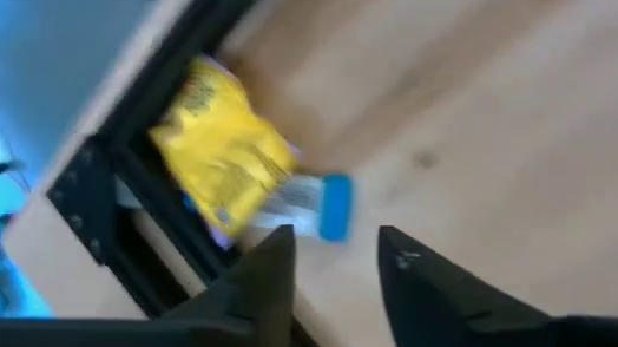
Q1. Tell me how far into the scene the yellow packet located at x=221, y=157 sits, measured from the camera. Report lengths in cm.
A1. approx. 19 centimetres

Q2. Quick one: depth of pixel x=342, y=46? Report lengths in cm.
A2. approx. 18 centimetres

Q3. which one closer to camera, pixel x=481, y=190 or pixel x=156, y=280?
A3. pixel x=481, y=190

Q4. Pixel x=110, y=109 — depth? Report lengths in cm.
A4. approx. 21 centimetres

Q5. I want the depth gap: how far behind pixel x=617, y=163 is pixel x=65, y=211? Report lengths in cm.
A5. approx. 8 centimetres

